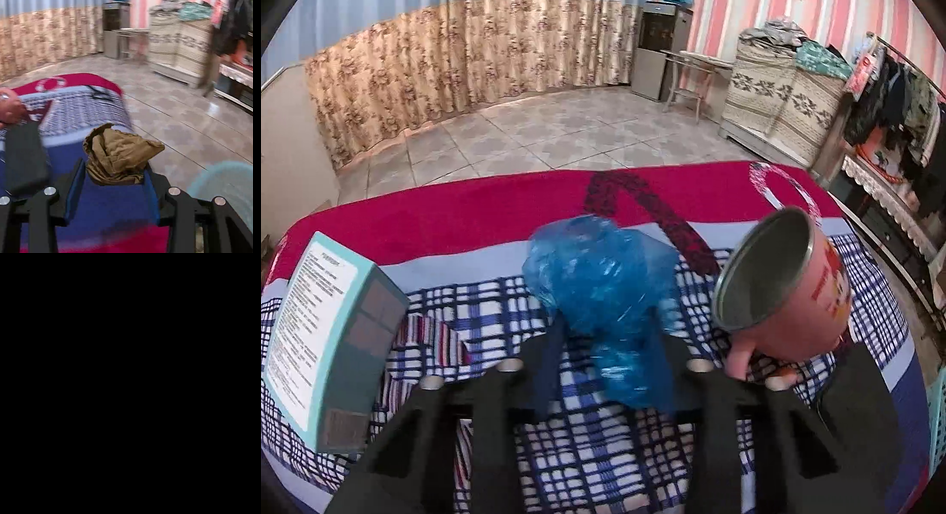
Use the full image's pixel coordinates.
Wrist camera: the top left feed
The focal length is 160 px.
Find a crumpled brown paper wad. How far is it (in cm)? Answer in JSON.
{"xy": [118, 153], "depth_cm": 10.7}
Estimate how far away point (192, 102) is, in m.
1.418
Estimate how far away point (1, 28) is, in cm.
152.9
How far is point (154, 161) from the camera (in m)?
0.866
